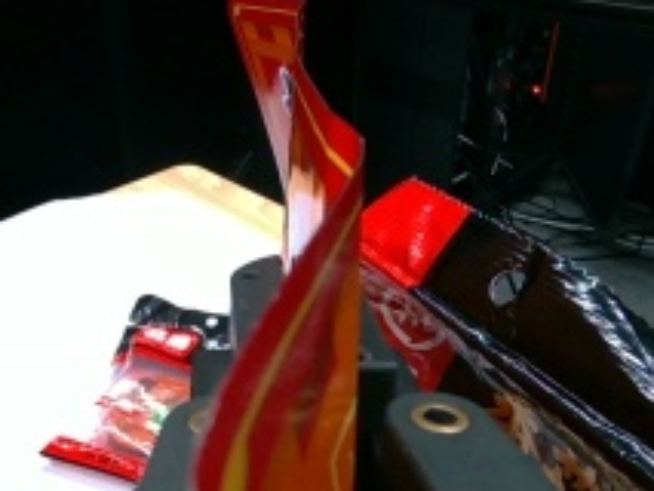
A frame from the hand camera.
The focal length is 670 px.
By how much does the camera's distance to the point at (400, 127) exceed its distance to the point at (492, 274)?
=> 5.0 ft
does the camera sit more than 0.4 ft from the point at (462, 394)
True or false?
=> True
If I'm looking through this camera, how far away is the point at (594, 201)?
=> 6.2 ft
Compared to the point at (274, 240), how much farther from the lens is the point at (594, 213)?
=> 4.2 ft
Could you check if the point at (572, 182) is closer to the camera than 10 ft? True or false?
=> True
